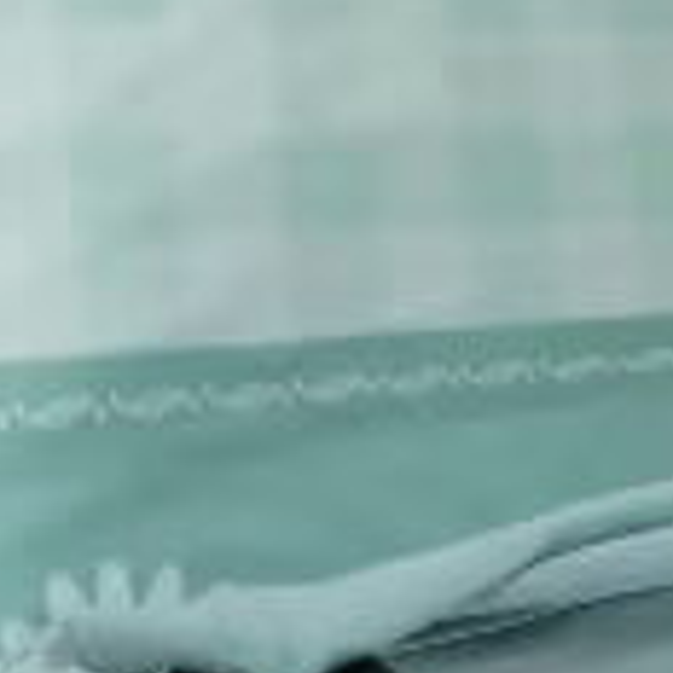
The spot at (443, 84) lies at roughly 0.559m from the camera.
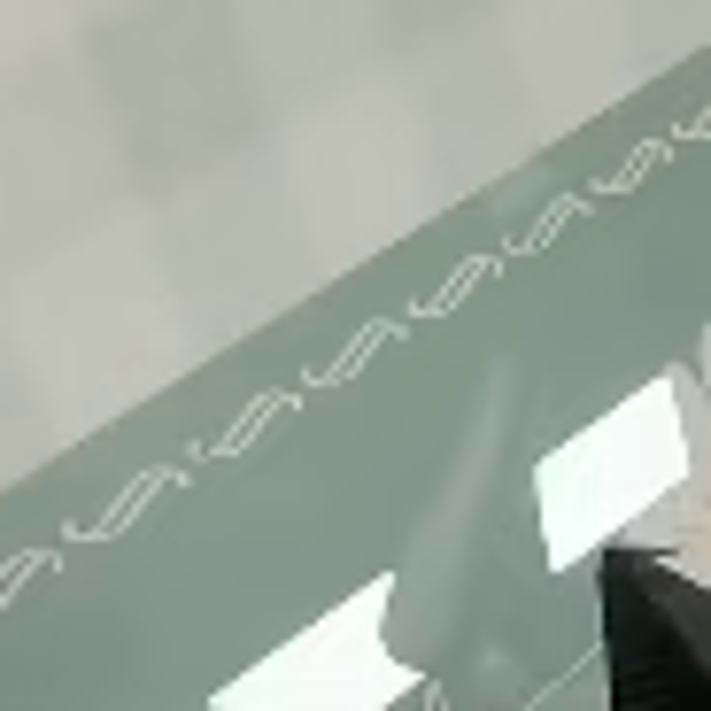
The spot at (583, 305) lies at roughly 0.482m from the camera.
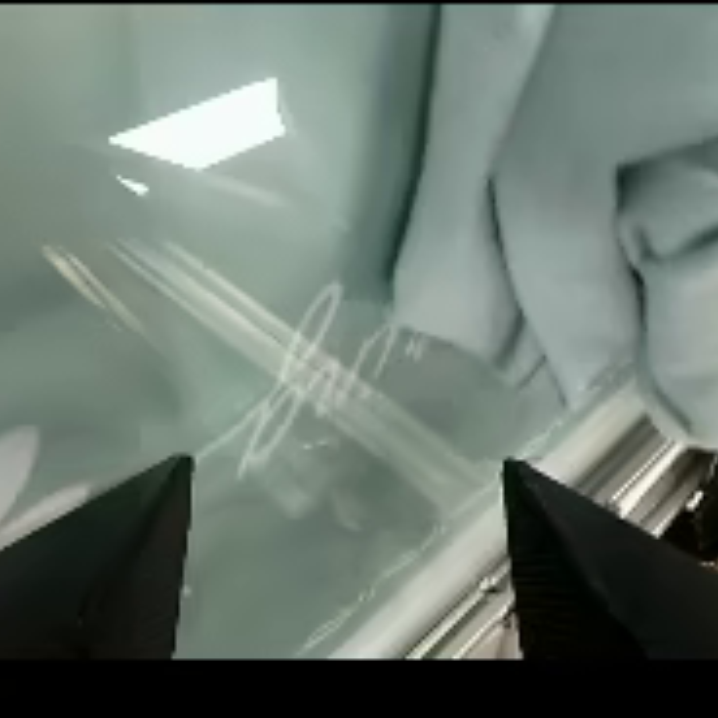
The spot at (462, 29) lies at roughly 0.183m from the camera.
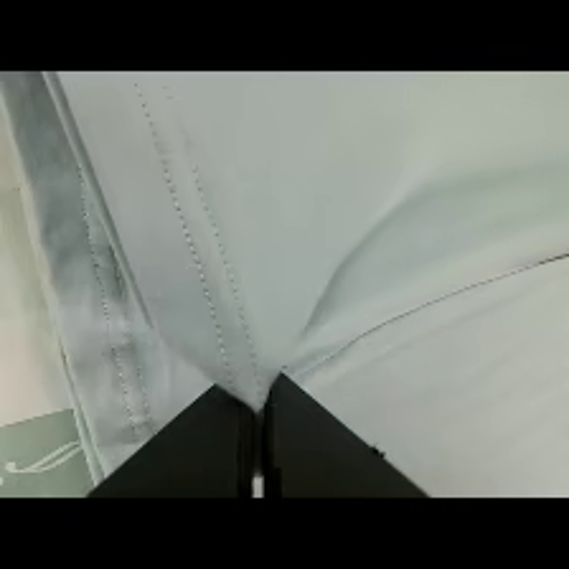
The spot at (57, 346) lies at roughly 0.202m from the camera.
